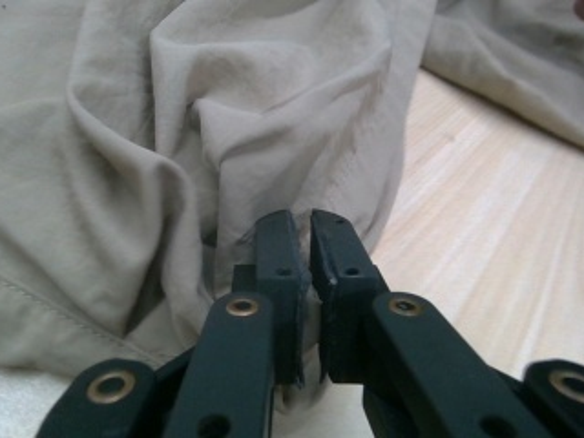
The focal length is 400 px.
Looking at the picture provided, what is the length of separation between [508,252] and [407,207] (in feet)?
0.147

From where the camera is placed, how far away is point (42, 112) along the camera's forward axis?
0.099 meters

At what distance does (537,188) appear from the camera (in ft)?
0.641

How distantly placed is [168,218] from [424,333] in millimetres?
62

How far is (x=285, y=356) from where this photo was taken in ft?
0.257

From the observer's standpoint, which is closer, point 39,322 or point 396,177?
point 39,322

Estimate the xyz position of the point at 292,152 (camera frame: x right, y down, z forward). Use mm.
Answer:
(0, -19, 111)

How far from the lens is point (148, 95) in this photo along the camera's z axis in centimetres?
12.4

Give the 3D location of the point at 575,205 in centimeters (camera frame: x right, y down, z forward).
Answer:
(13.5, -0.7, 19.9)

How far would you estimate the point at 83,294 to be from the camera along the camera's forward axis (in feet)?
0.270

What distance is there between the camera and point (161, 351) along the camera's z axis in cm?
8.7

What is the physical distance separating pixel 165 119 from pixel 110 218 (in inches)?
1.43

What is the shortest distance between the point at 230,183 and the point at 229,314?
0.041m

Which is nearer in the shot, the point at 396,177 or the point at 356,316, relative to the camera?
the point at 356,316

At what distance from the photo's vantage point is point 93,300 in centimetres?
8.2

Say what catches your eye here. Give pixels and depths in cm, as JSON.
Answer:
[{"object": "tan fabric", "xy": [59, 137], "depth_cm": 9.6}]

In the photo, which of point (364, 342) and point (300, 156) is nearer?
point (364, 342)

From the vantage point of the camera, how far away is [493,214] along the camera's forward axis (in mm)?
173
